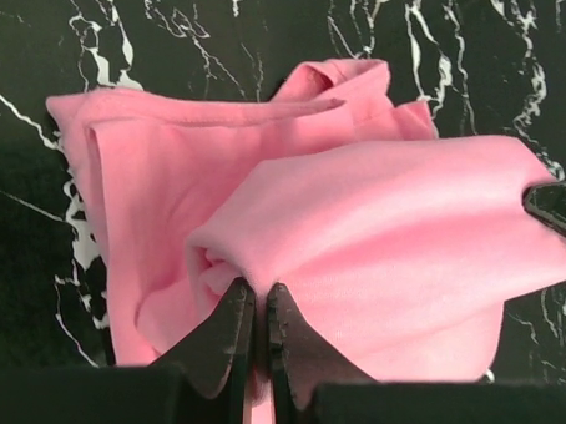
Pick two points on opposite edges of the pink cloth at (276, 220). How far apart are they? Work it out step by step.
Real size ≈ 20.3 cm
Opposite edges: (90, 220), (535, 220)
Size in the image = 535 − 90 = 445 px
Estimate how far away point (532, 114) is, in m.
0.379
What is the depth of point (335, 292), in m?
0.163
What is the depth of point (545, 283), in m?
0.215
